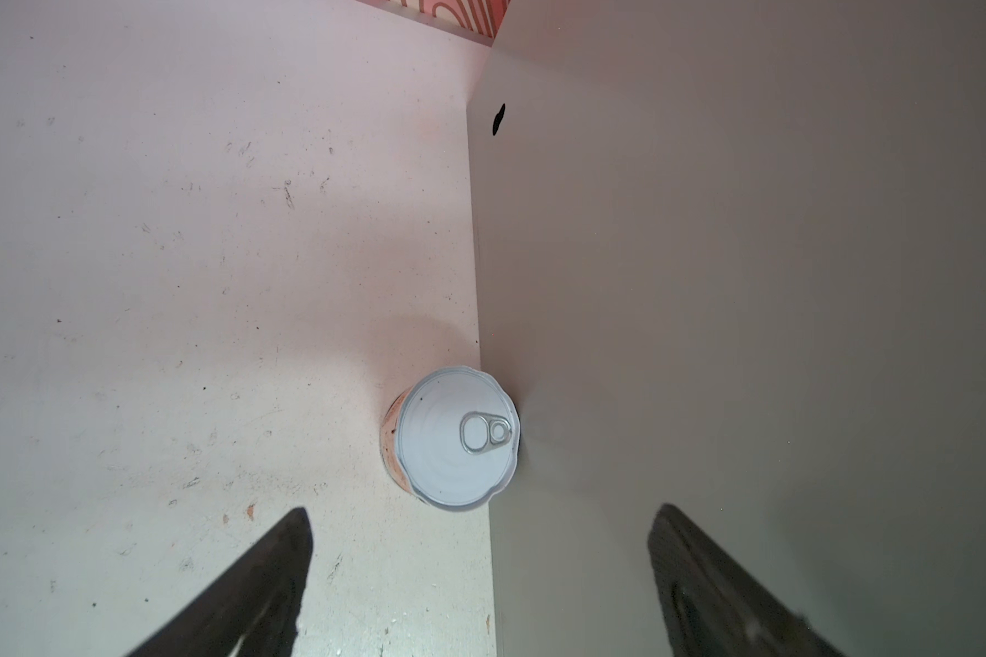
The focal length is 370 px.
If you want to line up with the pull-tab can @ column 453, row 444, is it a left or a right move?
left
